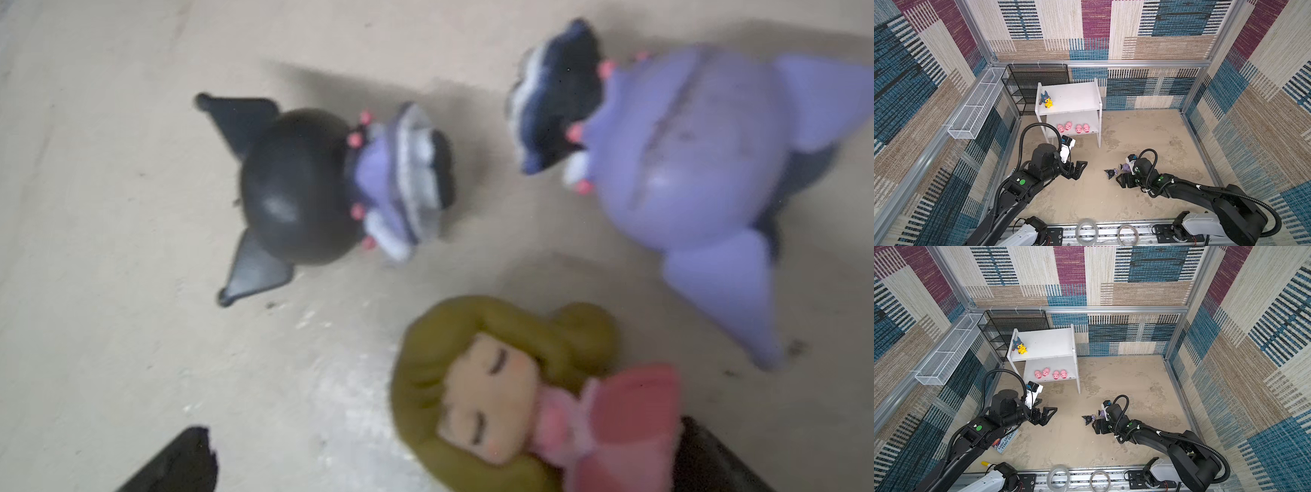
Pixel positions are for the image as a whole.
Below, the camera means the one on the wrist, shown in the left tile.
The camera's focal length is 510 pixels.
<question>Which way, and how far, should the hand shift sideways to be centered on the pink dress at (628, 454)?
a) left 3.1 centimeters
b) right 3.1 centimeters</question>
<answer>b</answer>
